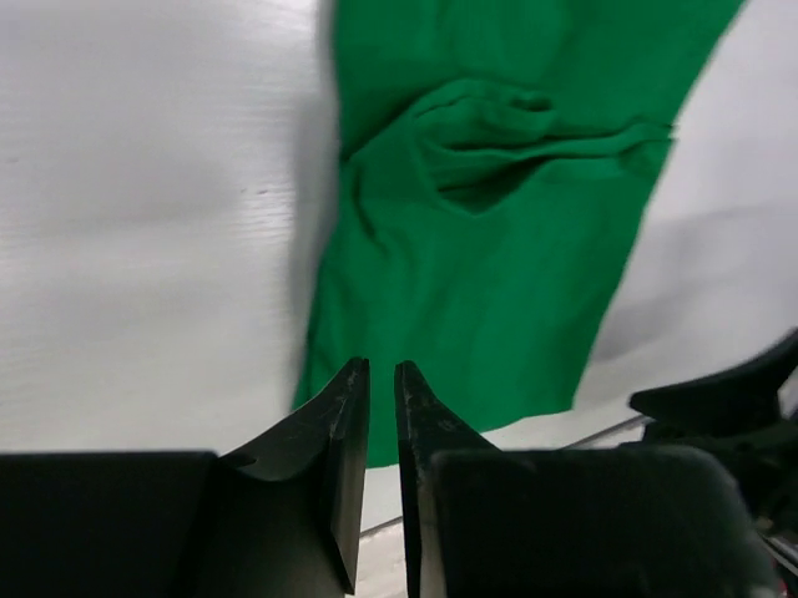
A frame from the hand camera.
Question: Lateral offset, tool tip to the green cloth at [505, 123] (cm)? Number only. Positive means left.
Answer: -5.2

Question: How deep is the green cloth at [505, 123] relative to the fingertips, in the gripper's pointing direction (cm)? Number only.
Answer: 11.9

